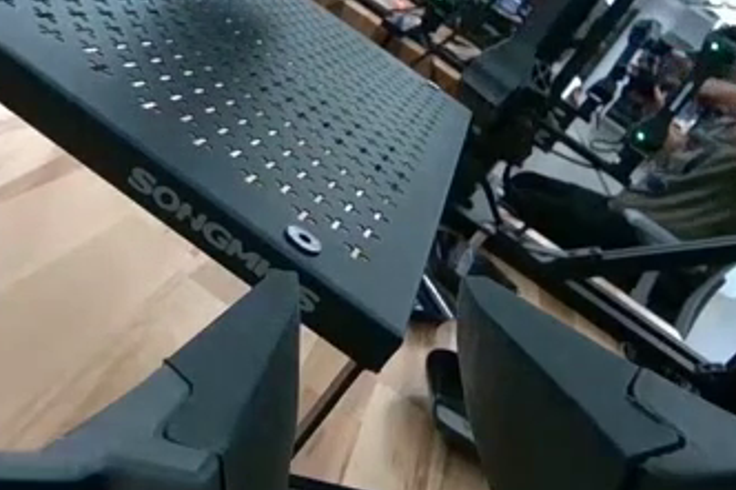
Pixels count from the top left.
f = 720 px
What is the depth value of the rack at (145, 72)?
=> about 19.6 cm
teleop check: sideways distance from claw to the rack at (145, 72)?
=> 6.0 cm to the left
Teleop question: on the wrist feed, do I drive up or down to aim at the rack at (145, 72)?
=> up
